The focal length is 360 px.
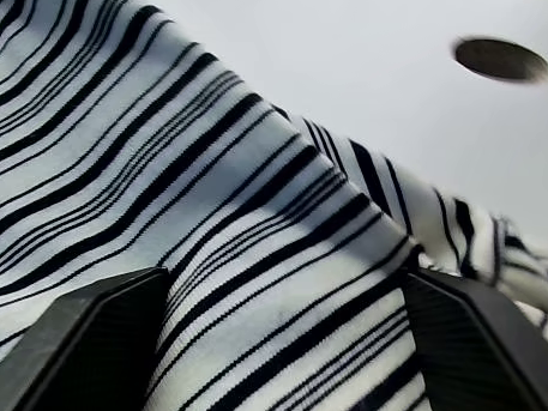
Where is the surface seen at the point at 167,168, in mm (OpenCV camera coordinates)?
(-32, -11, 115)

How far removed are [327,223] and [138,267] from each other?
54mm

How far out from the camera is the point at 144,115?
0.123m

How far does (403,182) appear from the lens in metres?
0.104

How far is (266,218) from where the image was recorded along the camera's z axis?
10.4 cm

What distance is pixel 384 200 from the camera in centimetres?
10.3

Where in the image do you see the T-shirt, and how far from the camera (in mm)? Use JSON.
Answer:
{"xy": [209, 162], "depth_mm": 112}

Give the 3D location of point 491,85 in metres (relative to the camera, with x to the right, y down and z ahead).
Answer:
(0.102, -0.056, 0.176)

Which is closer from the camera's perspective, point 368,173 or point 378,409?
point 378,409

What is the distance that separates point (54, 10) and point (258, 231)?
0.113 metres

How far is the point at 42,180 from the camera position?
121 mm

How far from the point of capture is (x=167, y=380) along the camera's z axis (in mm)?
79

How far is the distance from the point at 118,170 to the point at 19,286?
0.142 ft

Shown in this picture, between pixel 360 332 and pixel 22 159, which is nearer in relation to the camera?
pixel 360 332

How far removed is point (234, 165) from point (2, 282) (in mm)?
73

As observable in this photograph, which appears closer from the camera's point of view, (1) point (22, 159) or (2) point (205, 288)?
(2) point (205, 288)

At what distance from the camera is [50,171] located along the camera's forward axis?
123 mm

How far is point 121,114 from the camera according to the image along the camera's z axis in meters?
0.126
